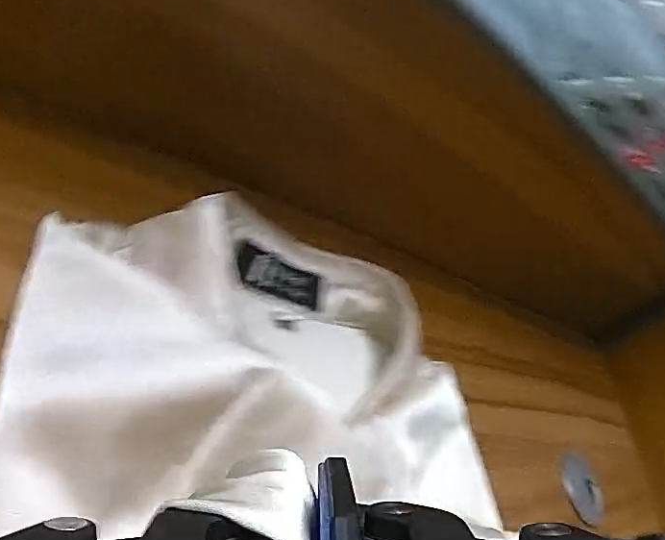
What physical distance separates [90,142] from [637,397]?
1.673 ft

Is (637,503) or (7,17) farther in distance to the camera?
(637,503)

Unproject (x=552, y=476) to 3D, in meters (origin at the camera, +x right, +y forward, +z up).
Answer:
(0.141, 0.432, -0.131)

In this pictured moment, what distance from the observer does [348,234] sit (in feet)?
1.287

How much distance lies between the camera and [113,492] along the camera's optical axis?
0.183 metres

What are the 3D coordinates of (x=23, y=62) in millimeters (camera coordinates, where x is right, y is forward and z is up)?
(-115, 244, 78)

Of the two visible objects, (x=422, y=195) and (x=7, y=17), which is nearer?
(x=7, y=17)

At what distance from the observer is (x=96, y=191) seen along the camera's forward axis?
25.9 cm

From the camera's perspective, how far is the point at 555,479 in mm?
431

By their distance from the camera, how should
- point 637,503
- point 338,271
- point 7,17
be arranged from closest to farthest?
point 7,17, point 338,271, point 637,503

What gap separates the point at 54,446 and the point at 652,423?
1.774ft

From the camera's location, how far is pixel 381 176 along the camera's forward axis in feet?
1.191

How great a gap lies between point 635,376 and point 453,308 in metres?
0.254

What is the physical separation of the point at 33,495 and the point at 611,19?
0.318 meters

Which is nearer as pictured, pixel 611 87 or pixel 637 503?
pixel 611 87

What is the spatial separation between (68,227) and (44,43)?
0.232 ft

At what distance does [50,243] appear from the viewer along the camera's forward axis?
0.224 metres

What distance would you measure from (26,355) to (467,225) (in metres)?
0.289

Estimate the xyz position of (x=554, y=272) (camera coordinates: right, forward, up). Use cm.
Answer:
(16.2, 50.7, -0.1)

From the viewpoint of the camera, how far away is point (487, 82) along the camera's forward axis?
0.323 metres

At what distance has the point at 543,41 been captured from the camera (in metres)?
0.322

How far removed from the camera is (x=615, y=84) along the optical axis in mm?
361

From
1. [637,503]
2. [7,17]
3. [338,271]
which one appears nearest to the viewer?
[7,17]
